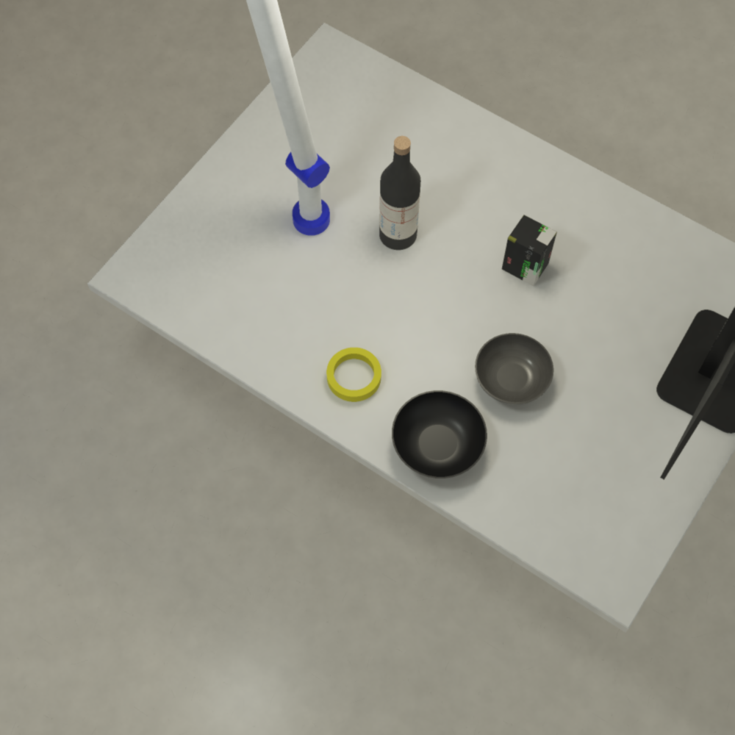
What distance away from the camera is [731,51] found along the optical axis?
3455 mm

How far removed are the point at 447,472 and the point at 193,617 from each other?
85.7 centimetres

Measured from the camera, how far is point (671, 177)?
3.265 m

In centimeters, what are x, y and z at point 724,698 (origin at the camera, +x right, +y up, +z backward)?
(78.1, -72.5, -266.0)

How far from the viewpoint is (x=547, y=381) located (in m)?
2.253

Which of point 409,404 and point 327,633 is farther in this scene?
point 327,633

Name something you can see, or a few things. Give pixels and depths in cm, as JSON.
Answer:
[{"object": "bottle", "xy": [399, 198], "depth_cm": 224.7}]

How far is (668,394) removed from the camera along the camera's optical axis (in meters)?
2.262

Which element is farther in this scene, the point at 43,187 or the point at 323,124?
the point at 43,187

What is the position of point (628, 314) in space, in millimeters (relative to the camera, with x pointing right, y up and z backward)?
(503, 101, -2347)

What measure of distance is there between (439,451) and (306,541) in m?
0.703

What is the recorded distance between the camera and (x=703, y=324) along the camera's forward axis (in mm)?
2326

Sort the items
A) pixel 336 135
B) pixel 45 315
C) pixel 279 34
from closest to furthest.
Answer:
pixel 279 34, pixel 336 135, pixel 45 315

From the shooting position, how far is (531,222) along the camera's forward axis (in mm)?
2300

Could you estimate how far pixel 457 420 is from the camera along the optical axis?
2237 millimetres

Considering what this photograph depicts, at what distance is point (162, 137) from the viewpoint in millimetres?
3320

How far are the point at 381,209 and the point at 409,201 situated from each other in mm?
82

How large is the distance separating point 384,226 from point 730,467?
3.666 ft
